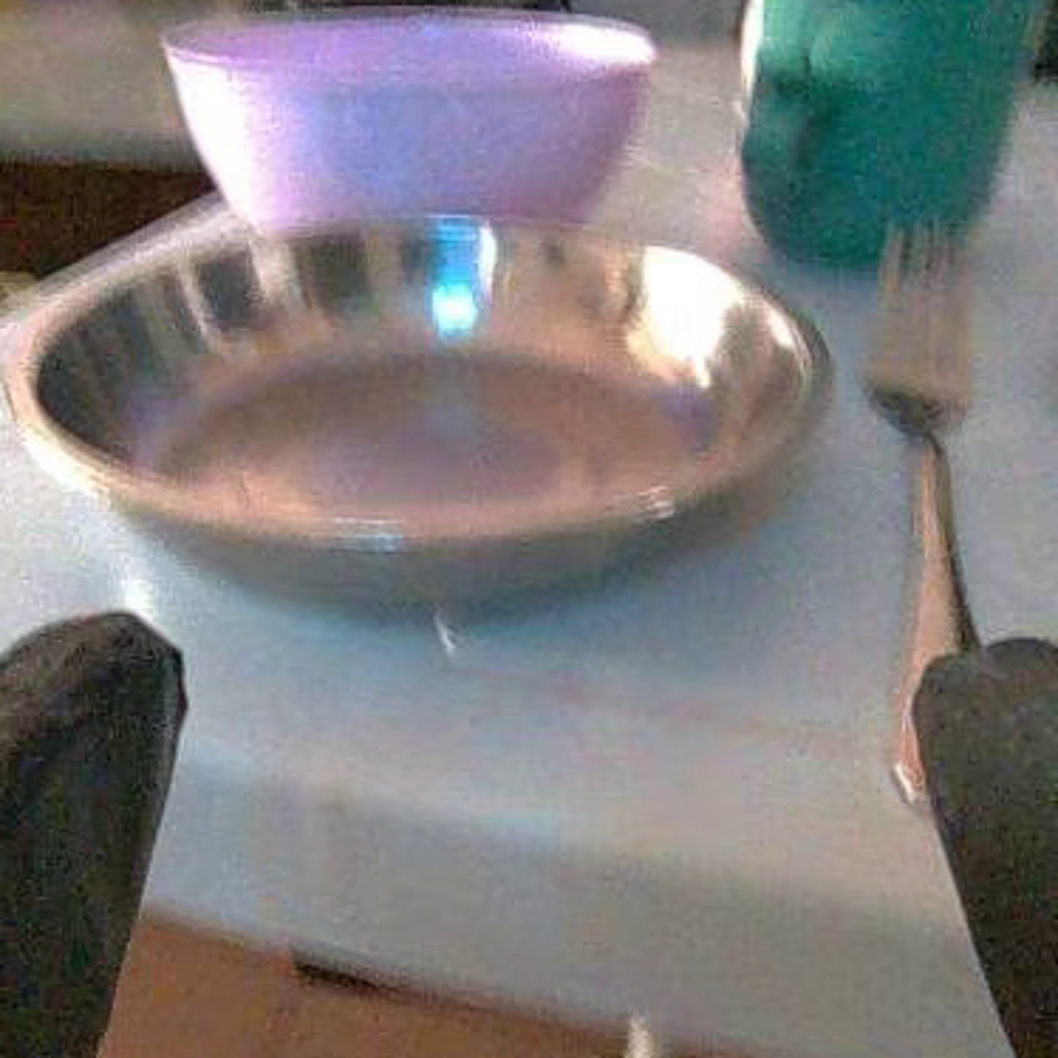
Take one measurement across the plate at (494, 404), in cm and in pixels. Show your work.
Physical span: about 15.1 cm
Edge pixels: (37, 455), (827, 367)
Apparent span = sqrt((827 - 37)^2 + (455 - 367)^2) = 795 px
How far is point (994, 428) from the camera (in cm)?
25.8
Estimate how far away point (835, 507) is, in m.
0.228
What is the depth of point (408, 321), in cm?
28.7
